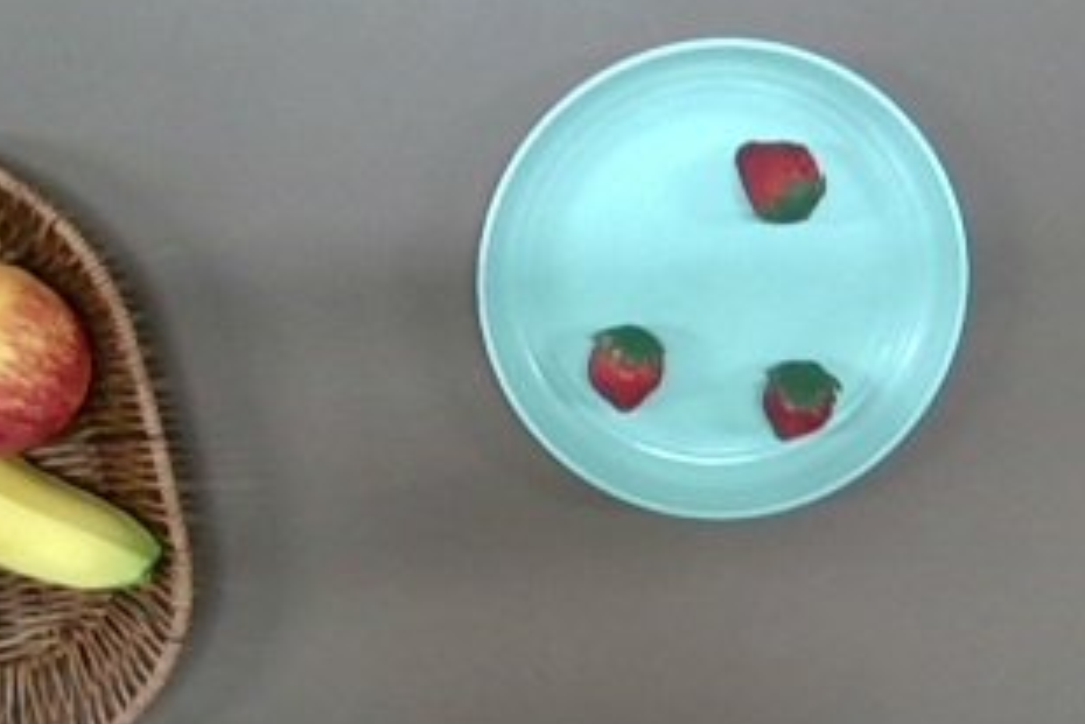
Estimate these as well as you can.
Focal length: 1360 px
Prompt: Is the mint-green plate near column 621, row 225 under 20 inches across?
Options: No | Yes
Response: Yes

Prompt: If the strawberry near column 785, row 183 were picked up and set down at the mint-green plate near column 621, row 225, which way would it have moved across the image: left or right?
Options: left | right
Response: left

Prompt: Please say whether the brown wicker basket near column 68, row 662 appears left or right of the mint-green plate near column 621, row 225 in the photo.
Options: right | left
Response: left

